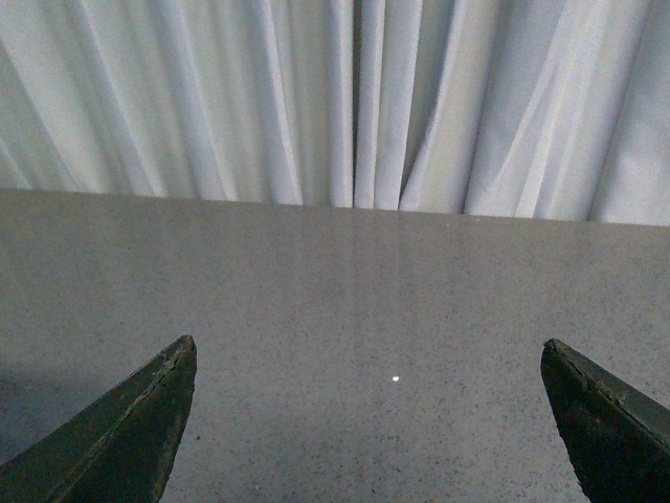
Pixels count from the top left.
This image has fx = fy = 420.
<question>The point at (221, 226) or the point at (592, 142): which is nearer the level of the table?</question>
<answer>The point at (221, 226).</answer>
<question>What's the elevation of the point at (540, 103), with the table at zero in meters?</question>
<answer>0.180 m.</answer>
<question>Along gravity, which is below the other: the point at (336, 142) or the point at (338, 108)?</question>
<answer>The point at (336, 142).</answer>
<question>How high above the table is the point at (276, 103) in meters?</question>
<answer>0.169 m.</answer>
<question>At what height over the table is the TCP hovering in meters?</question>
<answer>0.234 m.</answer>
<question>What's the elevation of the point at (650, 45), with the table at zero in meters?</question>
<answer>0.240 m.</answer>
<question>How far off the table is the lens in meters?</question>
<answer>0.307 m.</answer>
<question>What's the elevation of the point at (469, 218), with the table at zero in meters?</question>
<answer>0.000 m.</answer>
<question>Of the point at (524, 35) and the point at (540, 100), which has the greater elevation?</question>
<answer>The point at (524, 35).</answer>
